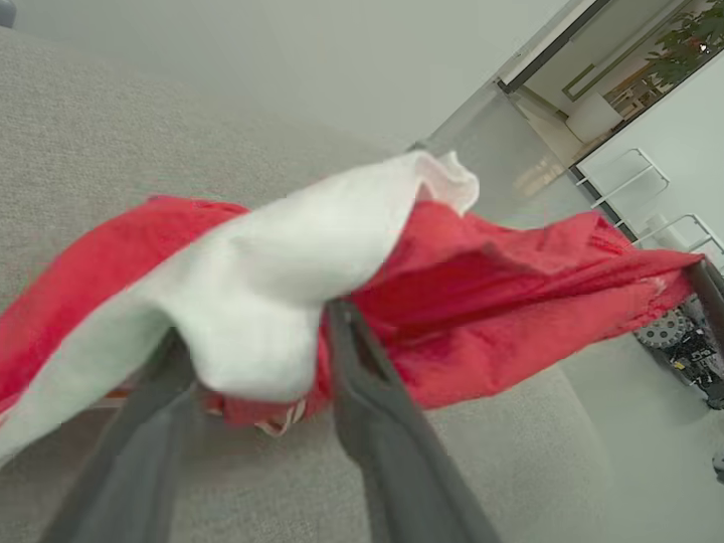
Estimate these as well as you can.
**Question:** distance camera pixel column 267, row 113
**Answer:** Roughly 48.2 cm.

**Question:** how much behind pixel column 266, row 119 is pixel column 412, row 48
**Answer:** That's about 49.2 cm.

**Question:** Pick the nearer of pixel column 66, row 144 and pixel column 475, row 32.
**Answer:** Pixel column 66, row 144, it seems.

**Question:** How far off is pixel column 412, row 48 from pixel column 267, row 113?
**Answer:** Around 57.4 cm.

